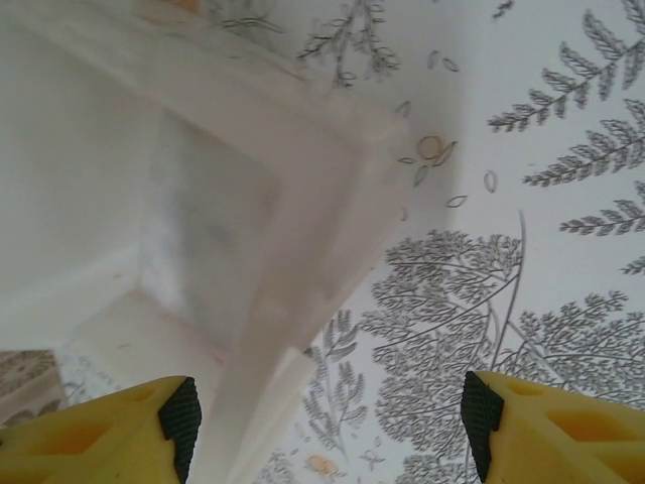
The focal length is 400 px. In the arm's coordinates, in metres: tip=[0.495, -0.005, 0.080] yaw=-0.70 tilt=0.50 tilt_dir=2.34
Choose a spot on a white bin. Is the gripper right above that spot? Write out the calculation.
White bin: pixel (151, 202)
Where the gripper would land: (410, 277)
Offset right in the image ~ -0.129 m
Offset up in the image ~ 0.015 m
Image right, in the arm's axes = (cos(yaw), sin(yaw)) = (cos(-0.70), sin(-0.70)) = (0.765, -0.644)
Image up, in the arm's axes = (-sin(yaw), cos(yaw)) = (0.644, 0.765)
Move = offset right * image right + offset up * image up = -0.129 * (0.765, -0.644) + 0.015 * (0.644, 0.765) = (-0.089, 0.095) m
Target = tip + move = (0.495, -0.005) + (-0.089, 0.095) = (0.406, 0.090) m
Distance to move = sqrt((-0.089)**2 + 0.095**2) = 0.130 m
Lined up (within 0.02 m)? 0.130 >= 0.02, so no
